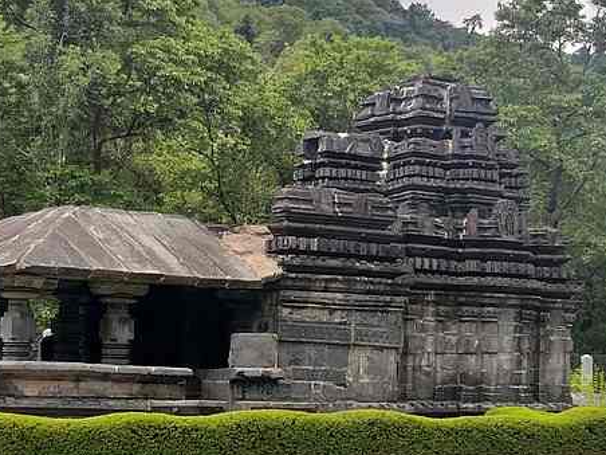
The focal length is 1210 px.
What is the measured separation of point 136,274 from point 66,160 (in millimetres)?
19316

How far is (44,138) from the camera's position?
33231mm

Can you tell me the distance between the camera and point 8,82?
3309cm

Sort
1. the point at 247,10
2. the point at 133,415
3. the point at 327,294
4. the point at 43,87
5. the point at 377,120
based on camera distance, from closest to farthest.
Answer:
1. the point at 133,415
2. the point at 327,294
3. the point at 377,120
4. the point at 43,87
5. the point at 247,10

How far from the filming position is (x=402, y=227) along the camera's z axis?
1901cm

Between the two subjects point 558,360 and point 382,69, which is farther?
point 382,69

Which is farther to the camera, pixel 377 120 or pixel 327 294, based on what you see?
pixel 377 120

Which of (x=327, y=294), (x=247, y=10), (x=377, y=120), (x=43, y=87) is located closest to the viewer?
(x=327, y=294)

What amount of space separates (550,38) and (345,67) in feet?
28.2

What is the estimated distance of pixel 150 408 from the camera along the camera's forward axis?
15652mm

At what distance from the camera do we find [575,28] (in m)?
41.9

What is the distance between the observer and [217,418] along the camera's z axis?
13.8 meters

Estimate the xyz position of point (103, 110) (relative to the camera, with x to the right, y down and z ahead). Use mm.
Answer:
(-5634, -3308, 34243)

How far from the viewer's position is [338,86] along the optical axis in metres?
36.5

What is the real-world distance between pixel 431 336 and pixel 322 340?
209 centimetres

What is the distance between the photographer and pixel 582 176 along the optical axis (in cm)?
3913

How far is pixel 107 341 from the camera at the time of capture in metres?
16.3

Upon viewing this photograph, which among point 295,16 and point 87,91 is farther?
point 295,16

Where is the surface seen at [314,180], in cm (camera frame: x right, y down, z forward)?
(18, -75, 1966)

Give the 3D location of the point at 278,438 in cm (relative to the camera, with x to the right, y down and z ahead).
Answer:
(-28, 242, 1392)

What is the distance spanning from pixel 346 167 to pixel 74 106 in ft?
48.5

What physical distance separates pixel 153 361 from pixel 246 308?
9.62ft

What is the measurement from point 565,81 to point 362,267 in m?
25.9
